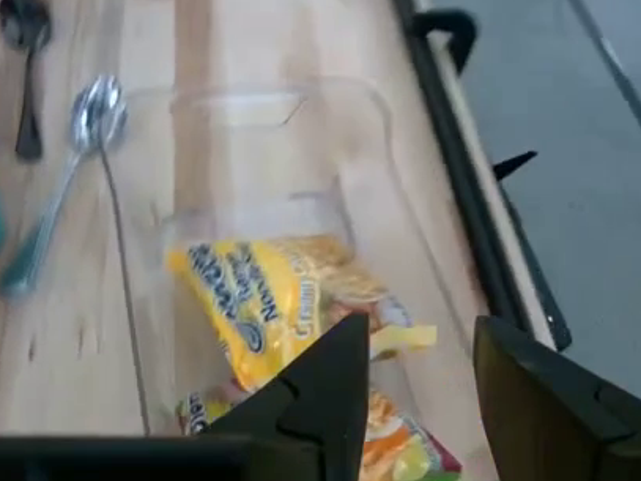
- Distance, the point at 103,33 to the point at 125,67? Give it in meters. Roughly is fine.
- About 0.05 meters
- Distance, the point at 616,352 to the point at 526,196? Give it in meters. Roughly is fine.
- About 0.54 meters
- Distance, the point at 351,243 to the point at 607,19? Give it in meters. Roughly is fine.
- About 2.41 meters
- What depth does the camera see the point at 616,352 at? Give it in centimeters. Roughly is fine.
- About 132 centimeters
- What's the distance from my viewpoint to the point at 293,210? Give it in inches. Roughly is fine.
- About 16 inches
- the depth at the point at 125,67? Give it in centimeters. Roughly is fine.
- About 46 centimeters
